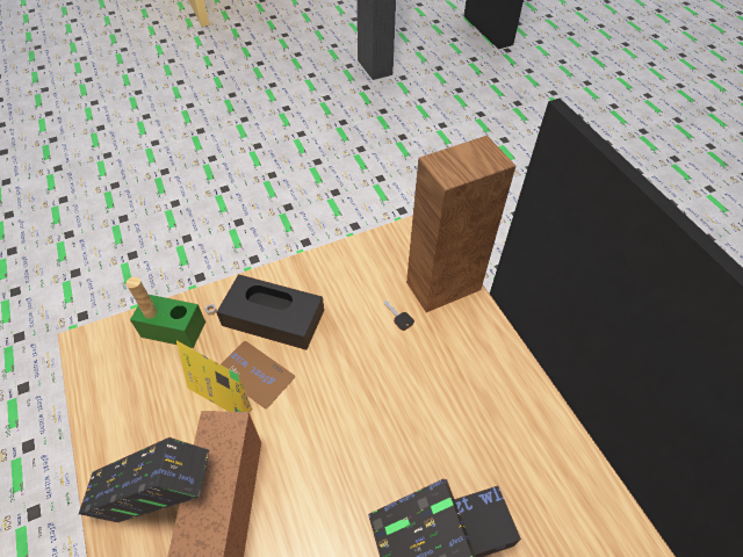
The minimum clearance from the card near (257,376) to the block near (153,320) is 44 mm.
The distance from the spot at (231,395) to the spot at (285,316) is 120 mm.
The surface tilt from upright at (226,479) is 90°.
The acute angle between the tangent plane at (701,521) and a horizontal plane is 90°.
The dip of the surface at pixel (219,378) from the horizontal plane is 79°.
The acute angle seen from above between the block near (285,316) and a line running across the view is 18°.
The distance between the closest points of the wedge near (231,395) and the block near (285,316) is 76 mm.
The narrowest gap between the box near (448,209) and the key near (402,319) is 21 mm.
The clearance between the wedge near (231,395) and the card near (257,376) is 9 mm.
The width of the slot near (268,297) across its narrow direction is 27 mm.
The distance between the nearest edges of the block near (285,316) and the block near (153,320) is 22 mm.
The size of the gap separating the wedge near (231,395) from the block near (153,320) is 42 mm.
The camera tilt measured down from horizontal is 53°.
